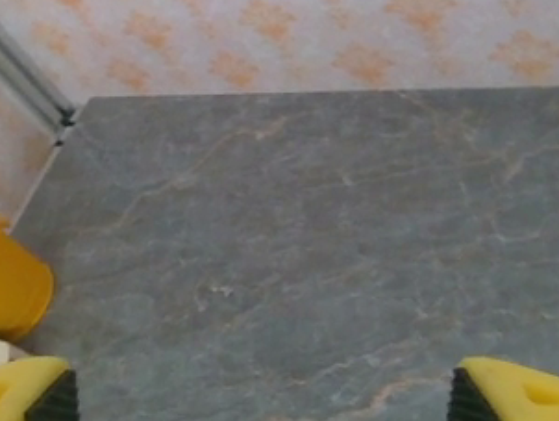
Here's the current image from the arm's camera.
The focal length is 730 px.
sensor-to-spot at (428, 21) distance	57.7 centimetres
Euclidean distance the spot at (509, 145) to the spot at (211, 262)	26.8 centimetres
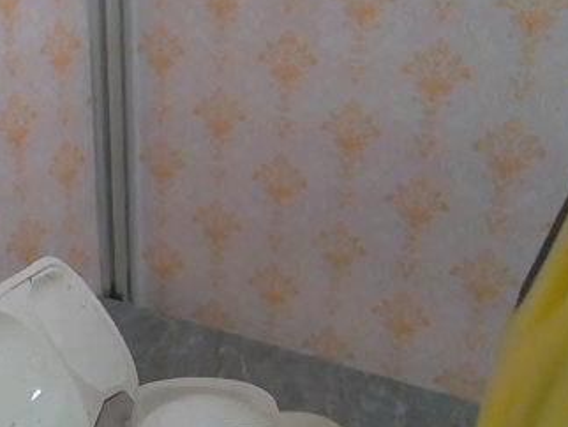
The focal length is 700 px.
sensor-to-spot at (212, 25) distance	70.3 centimetres
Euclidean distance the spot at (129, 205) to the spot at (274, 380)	27.5 centimetres
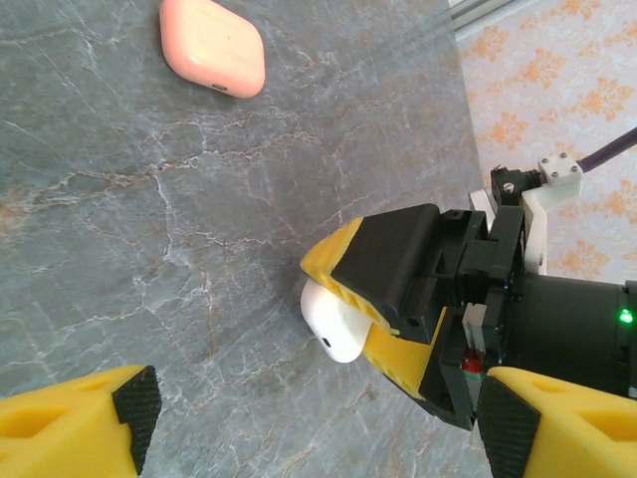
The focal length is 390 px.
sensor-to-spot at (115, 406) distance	7.4 centimetres
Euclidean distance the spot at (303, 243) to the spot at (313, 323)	6.1 centimetres
